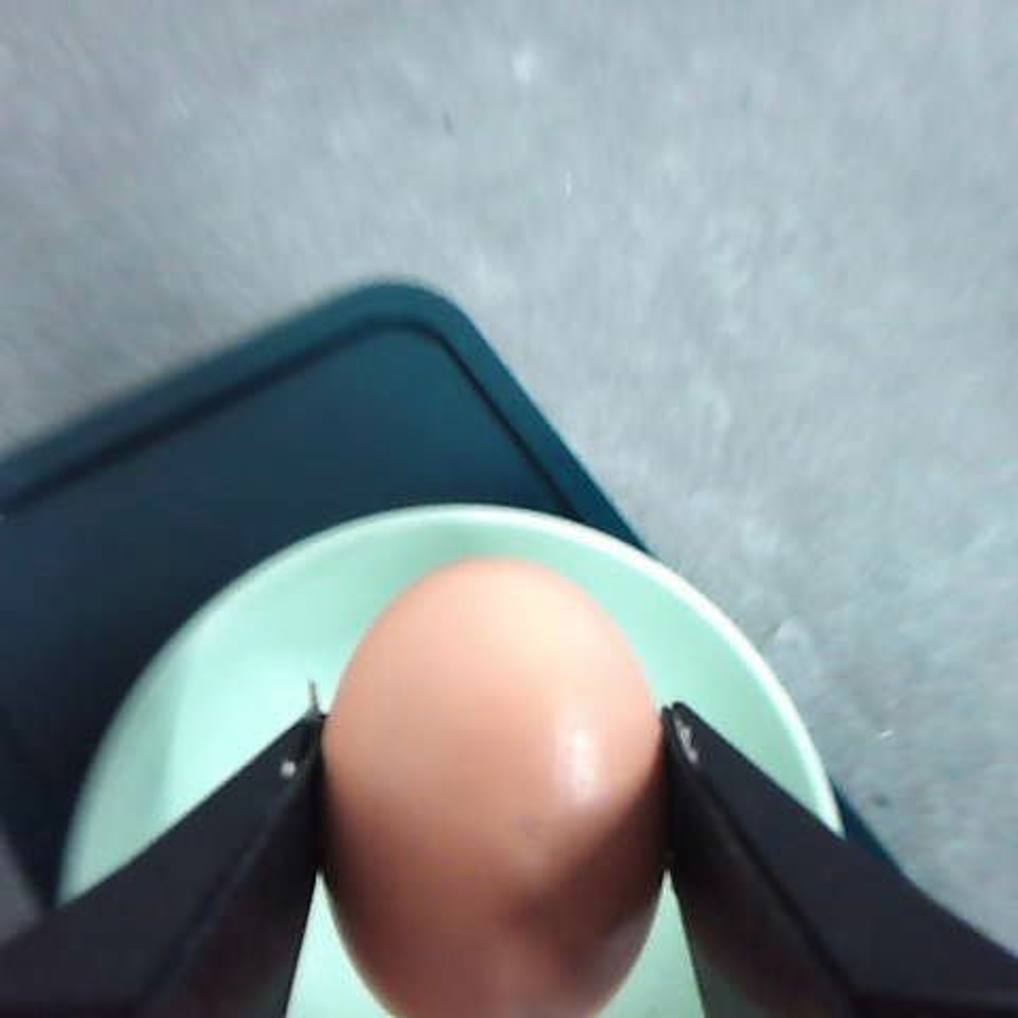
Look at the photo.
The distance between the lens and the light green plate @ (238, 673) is 7.5 inches.
